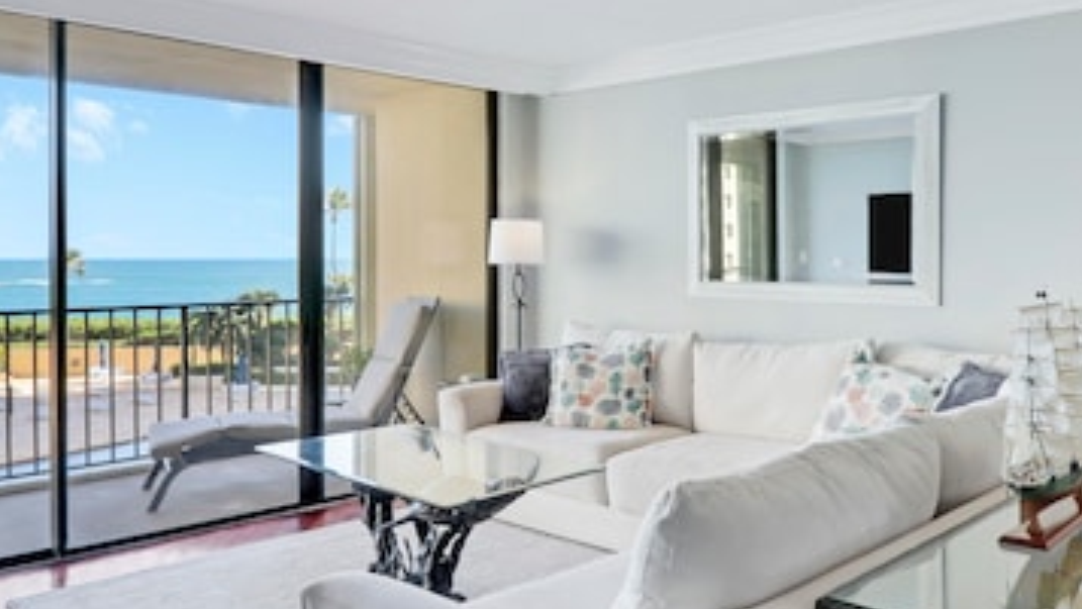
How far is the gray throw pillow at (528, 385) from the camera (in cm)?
475.4
